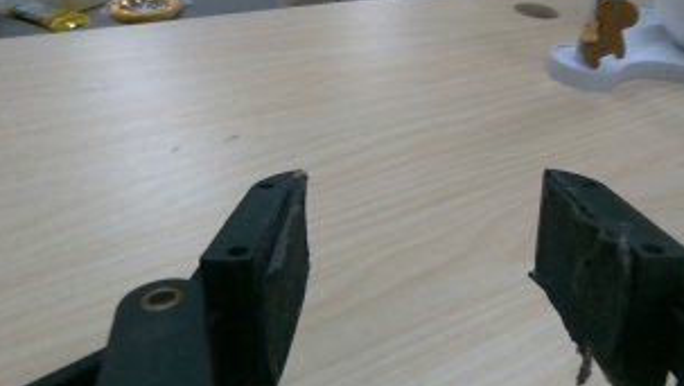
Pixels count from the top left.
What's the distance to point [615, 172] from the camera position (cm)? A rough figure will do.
29 centimetres

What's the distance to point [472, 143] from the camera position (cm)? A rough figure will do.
30 centimetres

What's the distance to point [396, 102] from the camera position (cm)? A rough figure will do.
34 centimetres

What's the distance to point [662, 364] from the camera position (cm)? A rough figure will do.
7 centimetres

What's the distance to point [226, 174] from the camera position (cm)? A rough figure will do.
27 centimetres

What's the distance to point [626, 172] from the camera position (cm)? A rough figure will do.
29 centimetres

